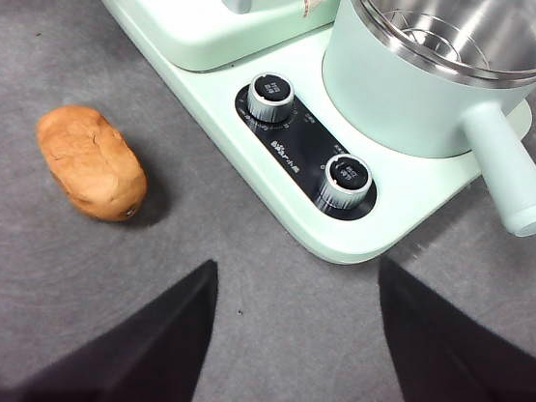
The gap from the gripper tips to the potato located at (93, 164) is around 217 millimeters.
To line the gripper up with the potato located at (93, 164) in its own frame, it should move 136 millimeters left and 30 millimeters down.
